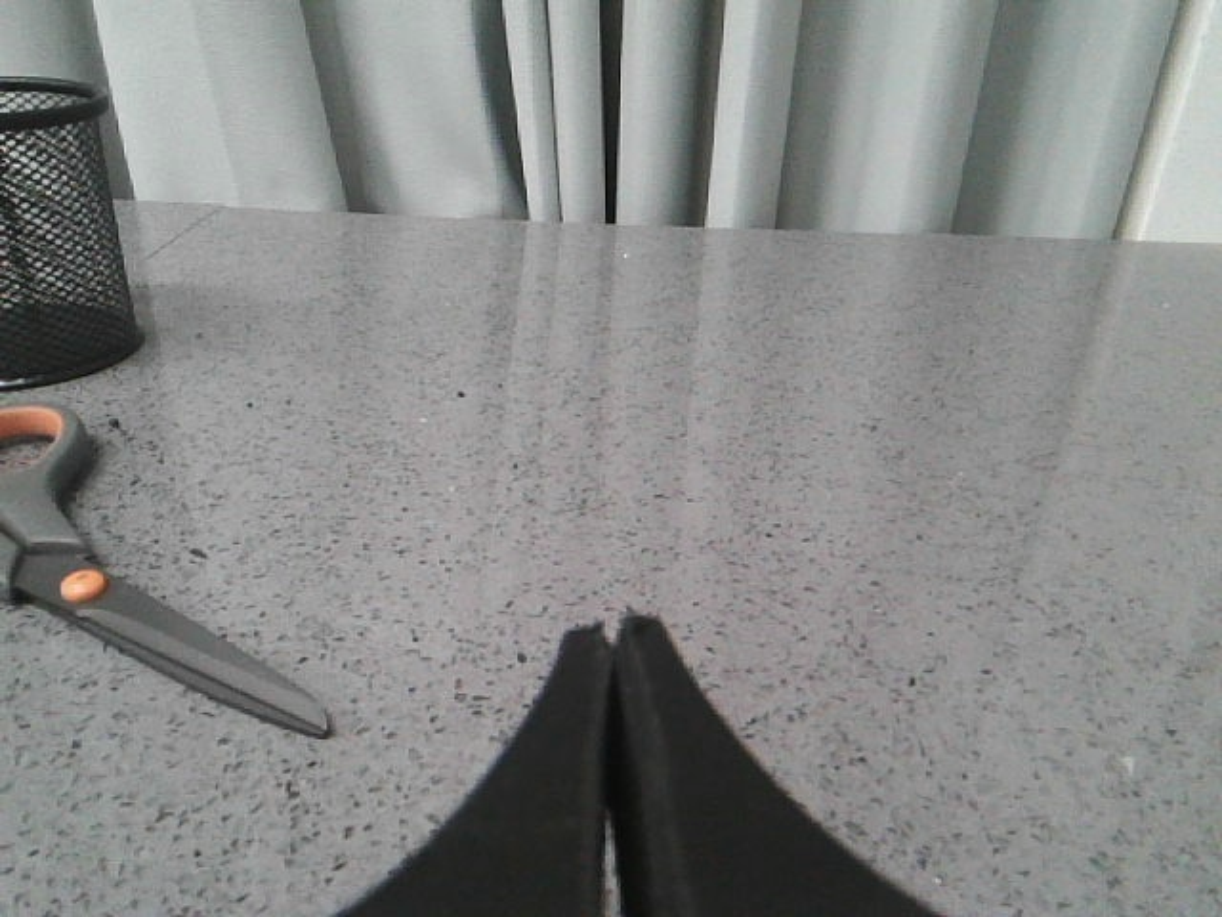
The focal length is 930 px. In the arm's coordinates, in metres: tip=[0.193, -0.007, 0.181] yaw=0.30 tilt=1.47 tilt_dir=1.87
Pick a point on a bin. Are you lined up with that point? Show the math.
Bin: at (58, 230)
Where the gripper would land if lowered vertically: below the image
Error right in the image ≈ -0.198 m
Error up in the image ≈ 0.251 m
Image right, in the arm's axes = (cos(yaw), sin(yaw)) = (cos(0.30), sin(0.30)) = (0.955, 0.296)
Image up, in the arm's axes = (-sin(yaw), cos(yaw)) = (-0.296, 0.955)
Move = error right · image right + error up · image up = -0.198 · (0.955, 0.296) + 0.251 · (-0.296, 0.955) = (-0.263, 0.181) m
New position = tip + move = (0.193, -0.007) + (-0.263, 0.181) = (-0.070, 0.174) m
Length of the move = √((-0.263)² + 0.181²) = 0.319 m
Lined up (within 0.02 m)? 0.319 ≥ 0.02, so no
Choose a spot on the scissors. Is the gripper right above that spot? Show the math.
Scissors: at (134, 619)
Where the gripper would land if lowered vertically: below the image
Error right in the image ≈ -0.117 m
Error up in the image ≈ 0.096 m
Image right, in the arm's axes = (cos(yaw), sin(yaw)) = (cos(0.30), sin(0.30)) = (0.955, 0.296)
Image up, in the arm's axes = (-sin(yaw), cos(yaw)) = (-0.296, 0.955)
Move = error right · image right + error up · image up = -0.117 · (0.955, 0.296) + 0.096 · (-0.296, 0.955) = (-0.140, 0.057) m
New position = tip + move = (0.193, -0.007) + (-0.140, 0.057) = (0.053, 0.050) m
Length of the move = √((-0.140)² + 0.057²) = 0.151 m
Lined up (within 0.02 m)? 0.151 ≥ 0.02, so no
